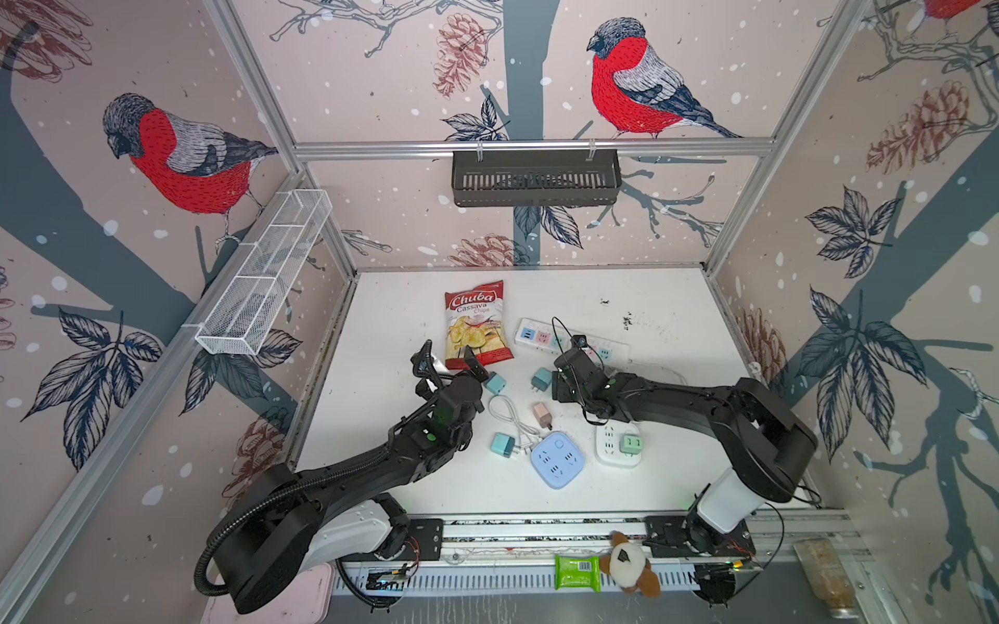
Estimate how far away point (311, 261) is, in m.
1.070
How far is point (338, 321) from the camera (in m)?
1.170
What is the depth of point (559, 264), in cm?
126.5
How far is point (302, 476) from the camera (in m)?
0.463
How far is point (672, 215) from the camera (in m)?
1.132
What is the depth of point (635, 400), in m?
0.609
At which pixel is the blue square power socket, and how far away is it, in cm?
(557, 457), 82.6 cm
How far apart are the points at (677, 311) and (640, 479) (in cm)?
50.7
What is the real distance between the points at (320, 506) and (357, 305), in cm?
78.8
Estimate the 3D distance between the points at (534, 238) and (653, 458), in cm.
70.2
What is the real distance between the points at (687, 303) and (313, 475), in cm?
106.1
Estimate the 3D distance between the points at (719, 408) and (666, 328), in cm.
61.5
